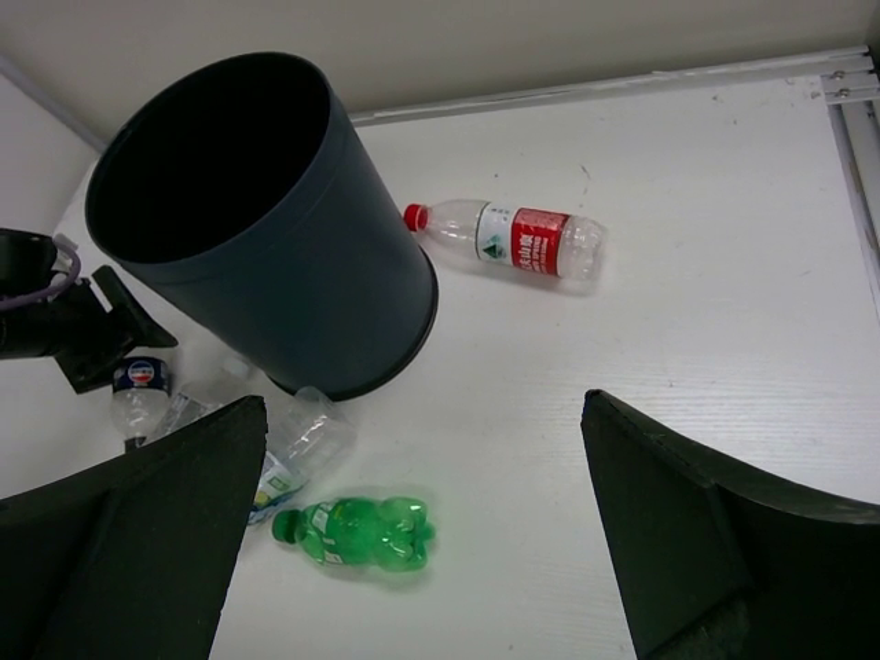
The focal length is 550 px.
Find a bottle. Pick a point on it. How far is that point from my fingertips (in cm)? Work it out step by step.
Where the fingertips would meet: pixel (423, 404), depth ≈ 14.9 cm
Bottle: pixel (530, 239), depth ≈ 54.4 cm
Forward = object depth - fingertip depth = 54.4 - 14.9 = 39.5 cm
Right of the fingertips ≈ 9.2 cm
Down from the fingertips ≈ -11.3 cm
Total distance = √(forward² + right² + down²) = √(39.5² + 9.2² + (-11.3)²) = 42.1 cm
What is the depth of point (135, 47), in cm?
78.7
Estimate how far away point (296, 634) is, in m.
0.492
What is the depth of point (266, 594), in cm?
51.5
